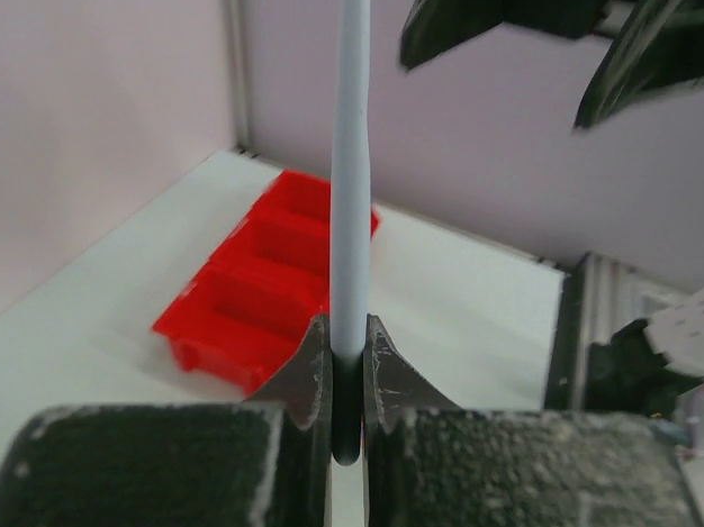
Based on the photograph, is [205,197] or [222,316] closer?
[222,316]

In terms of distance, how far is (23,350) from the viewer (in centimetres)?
55.3

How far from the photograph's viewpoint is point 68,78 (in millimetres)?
554

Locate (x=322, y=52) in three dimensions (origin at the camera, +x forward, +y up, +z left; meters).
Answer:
(0.766, 0.368, 0.052)

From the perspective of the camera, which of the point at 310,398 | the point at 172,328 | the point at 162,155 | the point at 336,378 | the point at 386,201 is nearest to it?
the point at 310,398

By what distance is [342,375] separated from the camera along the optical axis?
4.21 inches

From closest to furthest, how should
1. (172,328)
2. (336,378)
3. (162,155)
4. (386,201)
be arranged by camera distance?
(336,378) → (172,328) → (162,155) → (386,201)

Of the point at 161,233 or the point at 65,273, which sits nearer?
the point at 65,273

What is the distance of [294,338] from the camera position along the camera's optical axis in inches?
23.83

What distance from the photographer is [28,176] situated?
55.2 cm

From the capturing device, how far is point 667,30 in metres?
0.138

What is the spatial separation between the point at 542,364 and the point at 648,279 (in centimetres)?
31.0

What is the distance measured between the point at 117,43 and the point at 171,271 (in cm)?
32.5

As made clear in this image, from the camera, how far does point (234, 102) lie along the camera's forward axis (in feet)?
2.915

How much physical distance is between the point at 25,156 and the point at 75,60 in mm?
138

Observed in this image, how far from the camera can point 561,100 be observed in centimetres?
65.7

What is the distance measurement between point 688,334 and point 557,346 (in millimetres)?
221

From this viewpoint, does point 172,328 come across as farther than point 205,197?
No

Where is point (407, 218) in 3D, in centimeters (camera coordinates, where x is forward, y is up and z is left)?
(81.5, 8.3, -10.3)

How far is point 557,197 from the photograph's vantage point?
2.477 feet

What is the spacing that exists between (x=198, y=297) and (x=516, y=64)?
56.6 centimetres

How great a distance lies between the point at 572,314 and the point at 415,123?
0.419 meters

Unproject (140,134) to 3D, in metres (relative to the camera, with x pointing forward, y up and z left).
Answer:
(0.693, 0.204, 0.335)
